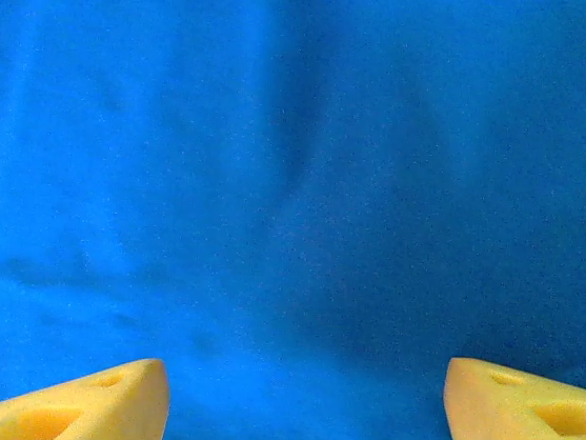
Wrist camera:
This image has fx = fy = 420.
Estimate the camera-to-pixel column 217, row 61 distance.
~5.5 inches
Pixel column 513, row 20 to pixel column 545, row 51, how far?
~0.4 inches
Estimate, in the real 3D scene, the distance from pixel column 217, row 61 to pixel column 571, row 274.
~4.7 inches
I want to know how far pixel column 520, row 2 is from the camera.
~3.9 inches
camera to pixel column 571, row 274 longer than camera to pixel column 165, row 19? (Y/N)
N
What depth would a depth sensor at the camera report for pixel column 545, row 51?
~3.9 inches
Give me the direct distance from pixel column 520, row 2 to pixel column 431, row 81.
~1.1 inches
